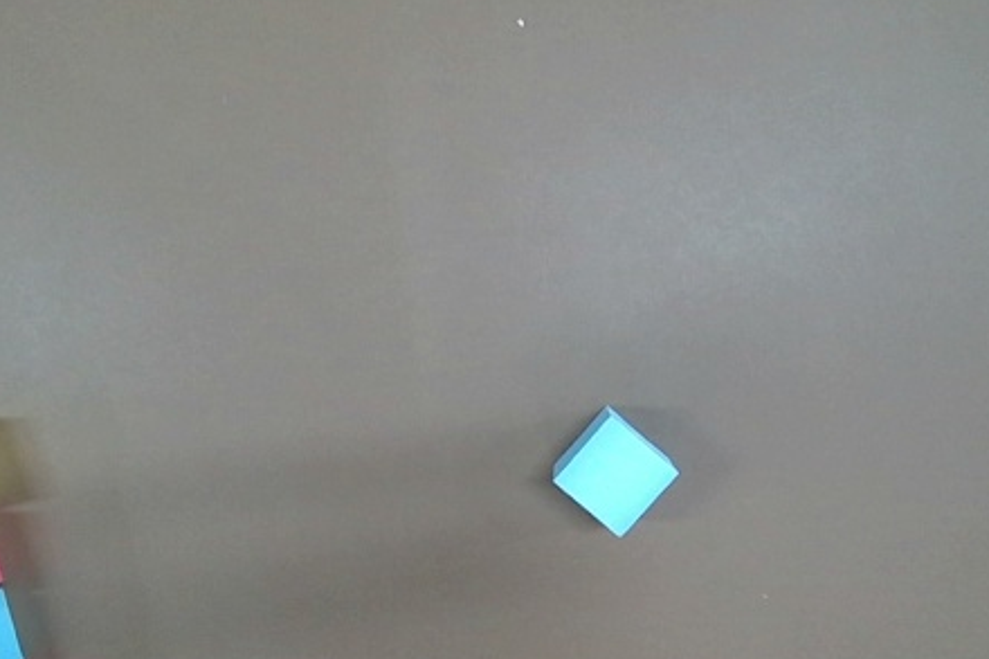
How far should the jaws open to grab the light blue block near <614, 473>?
6.5 cm
Range to the light blue block near <614, 473>?
58.1 cm
